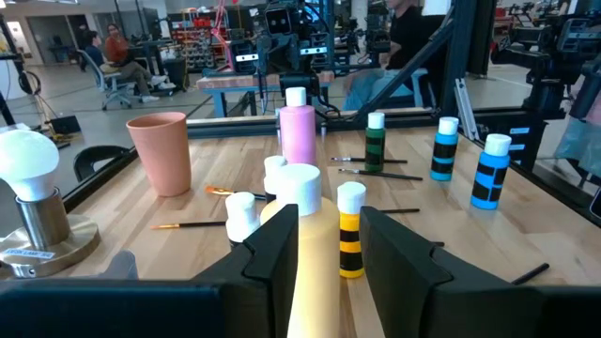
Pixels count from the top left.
Input: Moving the striped yellow-and-black small bottle seen at (351, 191) only sideways to close the gap with the orange cup, does it go left or right?
Output: left
Input: Which of the tall pink bottle seen at (297, 114) or the orange cup would a right-to-left scan of the image pass over first?
Output: the tall pink bottle
Input: In pixel coordinates with the origin at the top-left and y increasing downward, which has the larger y value: the orange cup or the striped yellow-and-black small bottle seen at (351, 191)?
Output: the striped yellow-and-black small bottle
